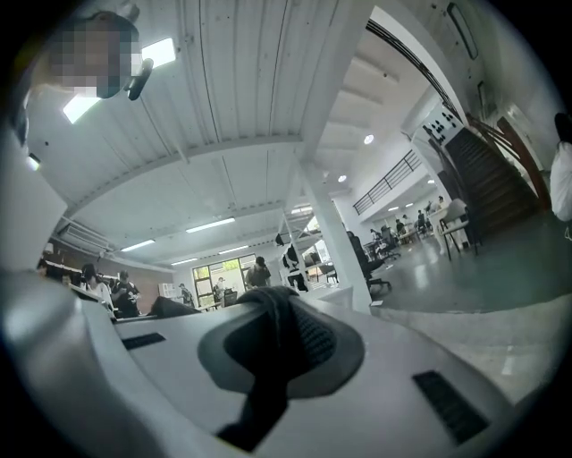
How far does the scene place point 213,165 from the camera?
188.8cm

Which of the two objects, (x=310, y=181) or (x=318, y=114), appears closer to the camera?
(x=318, y=114)

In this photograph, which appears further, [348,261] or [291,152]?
[291,152]

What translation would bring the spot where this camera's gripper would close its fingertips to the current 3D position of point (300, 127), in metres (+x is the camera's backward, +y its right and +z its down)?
(-1.654, 0.192, -1.621)

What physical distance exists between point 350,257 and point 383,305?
734 millimetres

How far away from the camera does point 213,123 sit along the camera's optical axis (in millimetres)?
1307

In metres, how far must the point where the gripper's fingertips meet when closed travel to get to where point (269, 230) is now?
5.215

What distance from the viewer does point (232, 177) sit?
2.310 m

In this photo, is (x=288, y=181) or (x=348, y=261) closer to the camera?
(x=348, y=261)

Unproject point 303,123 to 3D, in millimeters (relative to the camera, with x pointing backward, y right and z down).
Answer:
(-1674, 217, -1564)

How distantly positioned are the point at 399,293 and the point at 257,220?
4002 millimetres

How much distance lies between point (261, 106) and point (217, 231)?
12.121 ft

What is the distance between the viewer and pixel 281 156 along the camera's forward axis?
2.228 meters

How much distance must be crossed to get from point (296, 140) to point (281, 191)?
154.4 cm

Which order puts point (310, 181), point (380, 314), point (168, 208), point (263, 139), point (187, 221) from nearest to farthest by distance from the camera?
1. point (380, 314)
2. point (263, 139)
3. point (310, 181)
4. point (168, 208)
5. point (187, 221)

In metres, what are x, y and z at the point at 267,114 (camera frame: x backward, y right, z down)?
(-1.453, -0.278, -1.527)

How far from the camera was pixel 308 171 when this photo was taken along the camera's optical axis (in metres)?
2.065

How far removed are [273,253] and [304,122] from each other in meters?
4.960

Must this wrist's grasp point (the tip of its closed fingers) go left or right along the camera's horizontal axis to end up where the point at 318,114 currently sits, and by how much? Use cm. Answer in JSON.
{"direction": "right", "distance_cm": 39.1}

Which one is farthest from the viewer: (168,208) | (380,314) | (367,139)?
(367,139)

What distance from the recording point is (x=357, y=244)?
242.8 cm

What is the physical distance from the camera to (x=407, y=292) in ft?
4.209

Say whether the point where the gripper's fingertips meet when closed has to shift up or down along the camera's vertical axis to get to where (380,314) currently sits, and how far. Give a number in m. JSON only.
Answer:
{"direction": "down", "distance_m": 0.932}

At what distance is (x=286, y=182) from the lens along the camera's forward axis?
2.974 meters

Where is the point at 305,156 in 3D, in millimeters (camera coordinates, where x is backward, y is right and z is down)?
(-2026, 271, -1208)

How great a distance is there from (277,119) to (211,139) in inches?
37.45

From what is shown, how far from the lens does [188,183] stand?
6.598 feet
